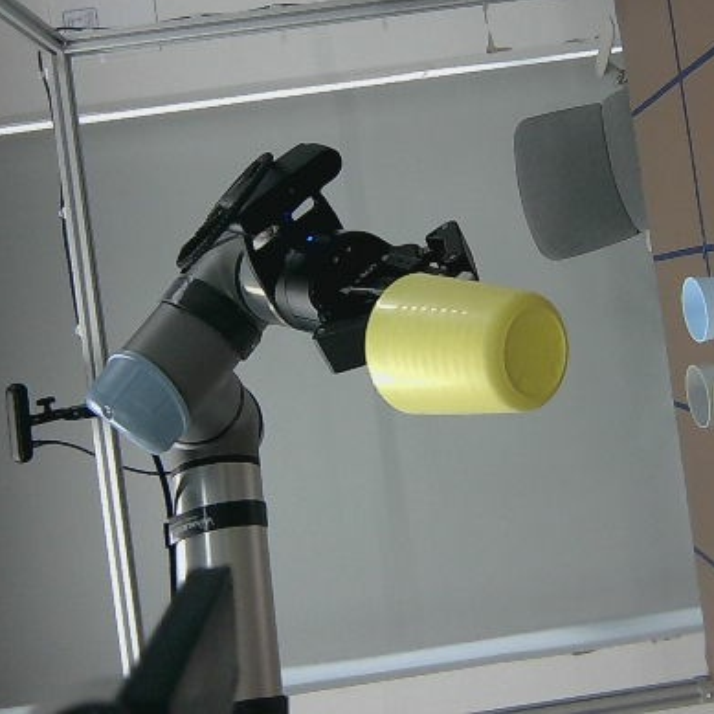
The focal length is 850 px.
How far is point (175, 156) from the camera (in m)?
2.630
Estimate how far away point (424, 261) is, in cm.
59.7
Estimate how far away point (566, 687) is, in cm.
255.9
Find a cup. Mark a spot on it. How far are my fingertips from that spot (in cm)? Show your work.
Where the fingertips would meet: at (490, 580), depth ≈ 16.0 cm
Cup: at (461, 347), depth ≈ 49.9 cm
Forward = object depth - fingertip depth = 49.9 - 16.0 = 33.9 cm
Right of the fingertips ≈ 0.8 cm
Down from the fingertips ≈ -1.4 cm
Straight-line distance = √(forward² + right² + down²) = √(33.9² + 0.8² + (-1.4)²) = 33.9 cm
